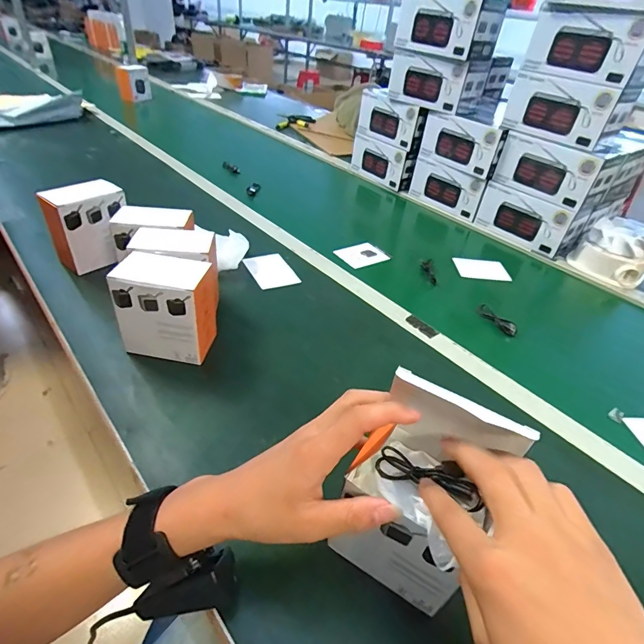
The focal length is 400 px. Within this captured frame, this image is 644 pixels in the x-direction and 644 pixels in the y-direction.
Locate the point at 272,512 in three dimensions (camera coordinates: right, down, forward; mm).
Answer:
(-32, 123, 256)

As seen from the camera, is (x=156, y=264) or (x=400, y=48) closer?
(x=156, y=264)

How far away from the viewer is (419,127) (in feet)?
3.007

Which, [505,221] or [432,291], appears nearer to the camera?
[505,221]

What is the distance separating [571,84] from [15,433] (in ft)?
5.151

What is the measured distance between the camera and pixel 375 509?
10.06 inches

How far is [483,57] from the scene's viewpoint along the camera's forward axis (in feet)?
2.674

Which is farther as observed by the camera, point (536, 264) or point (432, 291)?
point (432, 291)

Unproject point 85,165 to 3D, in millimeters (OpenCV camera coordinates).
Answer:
(-543, -361, 911)

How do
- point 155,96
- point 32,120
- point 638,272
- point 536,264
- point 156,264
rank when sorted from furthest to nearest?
1. point 155,96
2. point 32,120
3. point 536,264
4. point 638,272
5. point 156,264

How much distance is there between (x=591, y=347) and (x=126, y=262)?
879 mm

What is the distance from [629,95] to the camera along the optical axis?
685mm

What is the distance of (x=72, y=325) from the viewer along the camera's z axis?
53.2 cm

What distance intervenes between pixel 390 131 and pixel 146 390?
2.799 feet

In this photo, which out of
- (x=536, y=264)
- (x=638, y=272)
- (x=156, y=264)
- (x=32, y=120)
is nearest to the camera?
(x=156, y=264)

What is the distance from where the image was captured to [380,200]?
3.496ft

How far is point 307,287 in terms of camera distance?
2.128 ft

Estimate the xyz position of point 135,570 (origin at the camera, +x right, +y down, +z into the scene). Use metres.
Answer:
(-0.122, 0.162, 0.258)

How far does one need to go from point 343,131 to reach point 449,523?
131.1cm

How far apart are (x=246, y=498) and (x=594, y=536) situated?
20.1 cm

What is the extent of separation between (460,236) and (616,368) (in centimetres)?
42.2

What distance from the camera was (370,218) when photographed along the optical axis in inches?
44.00

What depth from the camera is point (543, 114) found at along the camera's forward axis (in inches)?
29.58
